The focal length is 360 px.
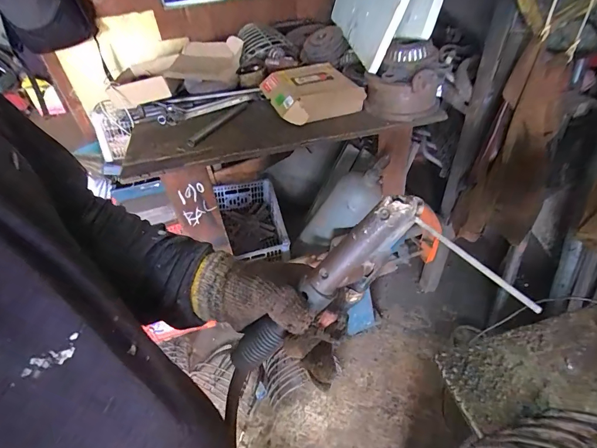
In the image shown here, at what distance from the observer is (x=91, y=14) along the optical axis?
142.8 centimetres

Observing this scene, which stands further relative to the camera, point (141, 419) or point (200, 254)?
point (200, 254)

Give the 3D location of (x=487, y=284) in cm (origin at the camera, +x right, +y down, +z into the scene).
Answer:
(74.4, 23.9, 140.3)

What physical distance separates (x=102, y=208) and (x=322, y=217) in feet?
2.917

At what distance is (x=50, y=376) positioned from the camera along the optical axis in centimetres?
18.1

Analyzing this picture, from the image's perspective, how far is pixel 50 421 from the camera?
17.9cm

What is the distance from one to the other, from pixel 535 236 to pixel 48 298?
159.0 cm

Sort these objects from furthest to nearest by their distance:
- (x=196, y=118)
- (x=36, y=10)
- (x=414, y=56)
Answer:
(x=36, y=10) → (x=196, y=118) → (x=414, y=56)

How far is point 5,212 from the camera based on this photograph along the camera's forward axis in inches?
7.21

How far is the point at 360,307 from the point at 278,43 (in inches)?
39.53

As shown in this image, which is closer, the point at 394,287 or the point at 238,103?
the point at 238,103

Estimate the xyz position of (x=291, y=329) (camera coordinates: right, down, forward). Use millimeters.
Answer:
(-5, 85, 287)

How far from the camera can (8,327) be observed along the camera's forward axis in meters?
0.168

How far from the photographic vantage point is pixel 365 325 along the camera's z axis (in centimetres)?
135.2

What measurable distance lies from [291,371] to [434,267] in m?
0.731

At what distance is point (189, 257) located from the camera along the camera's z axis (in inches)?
14.03

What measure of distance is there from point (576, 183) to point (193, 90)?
129.7cm

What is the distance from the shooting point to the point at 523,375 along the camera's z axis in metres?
0.362

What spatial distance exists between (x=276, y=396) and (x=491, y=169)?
3.120ft

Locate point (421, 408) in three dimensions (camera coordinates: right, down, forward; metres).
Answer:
(0.402, 0.600, 1.161)

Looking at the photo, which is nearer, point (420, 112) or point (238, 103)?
point (420, 112)

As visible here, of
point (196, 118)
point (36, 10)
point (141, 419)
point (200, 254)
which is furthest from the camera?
point (36, 10)

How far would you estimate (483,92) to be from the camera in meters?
0.925
